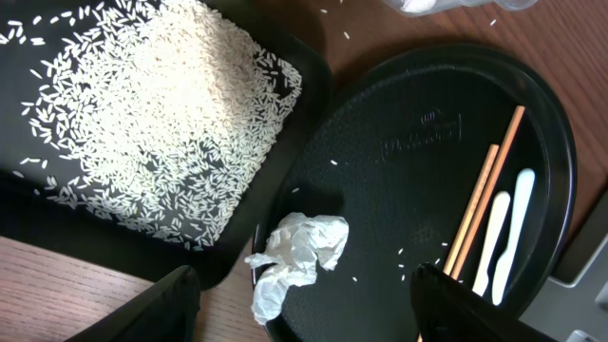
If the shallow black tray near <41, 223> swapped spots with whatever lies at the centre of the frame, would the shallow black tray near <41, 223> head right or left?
right

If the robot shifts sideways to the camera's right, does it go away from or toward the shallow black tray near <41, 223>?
away from

